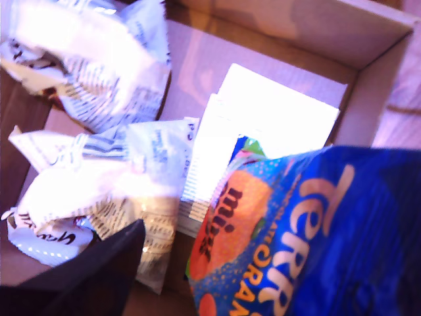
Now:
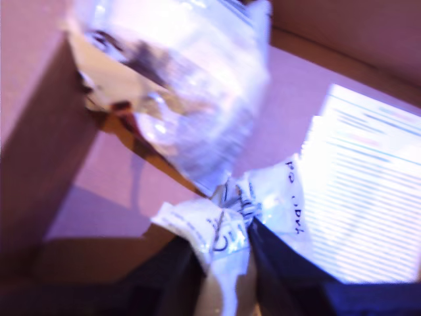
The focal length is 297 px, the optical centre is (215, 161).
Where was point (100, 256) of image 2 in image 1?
hidden
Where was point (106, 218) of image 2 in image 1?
hidden
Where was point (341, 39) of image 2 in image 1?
[238, 15]
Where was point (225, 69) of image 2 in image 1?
[113, 59]
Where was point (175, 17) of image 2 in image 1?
[62, 25]
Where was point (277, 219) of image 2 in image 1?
[167, 172]
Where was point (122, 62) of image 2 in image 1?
[37, 60]
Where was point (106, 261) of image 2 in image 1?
hidden
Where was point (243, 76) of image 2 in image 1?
[130, 63]
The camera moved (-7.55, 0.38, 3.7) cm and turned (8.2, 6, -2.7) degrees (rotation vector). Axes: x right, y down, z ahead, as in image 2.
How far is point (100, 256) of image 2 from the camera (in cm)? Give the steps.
Same point in image 1: hidden, so can't triangulate
Estimated depth ≈ 16.3 cm
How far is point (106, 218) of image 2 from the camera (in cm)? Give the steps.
Same point in image 1: hidden, so can't triangulate
Estimated depth ≈ 16.6 cm
